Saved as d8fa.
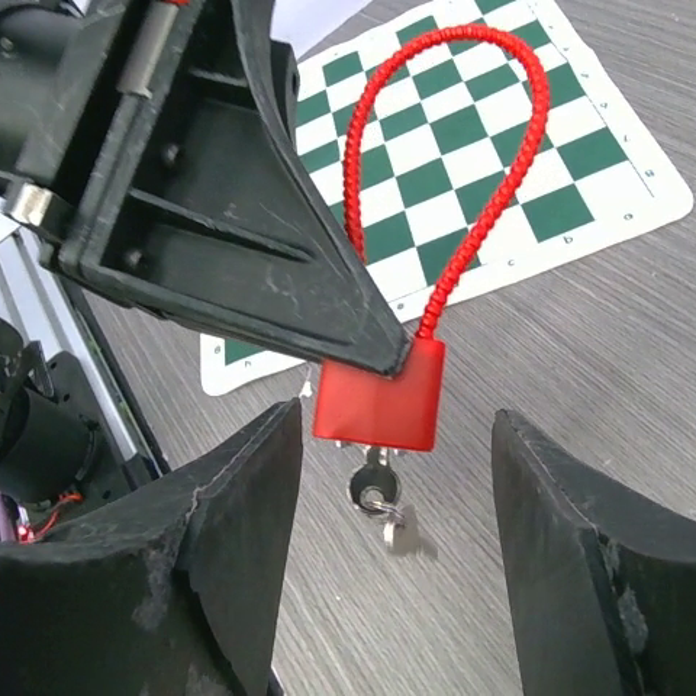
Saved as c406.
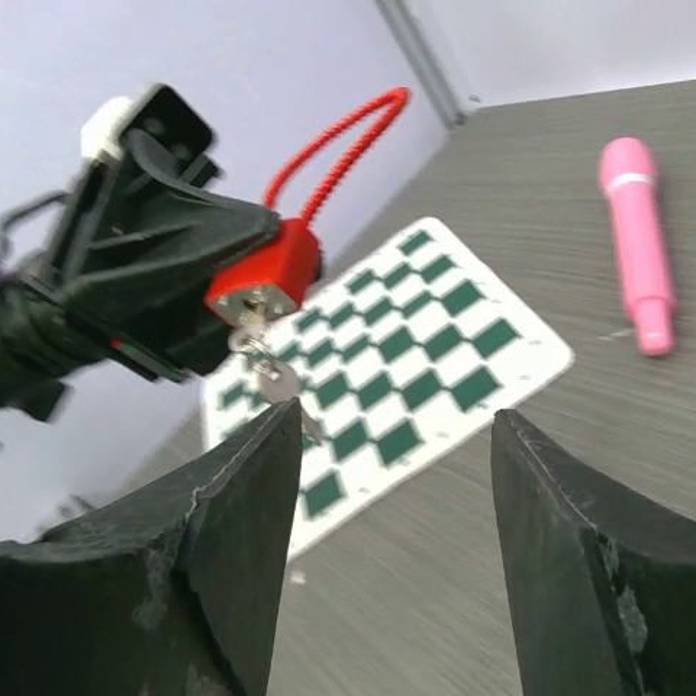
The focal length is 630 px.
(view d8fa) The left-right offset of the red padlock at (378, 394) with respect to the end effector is 3 millimetres left.
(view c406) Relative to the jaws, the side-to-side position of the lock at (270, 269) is 39 millimetres left.
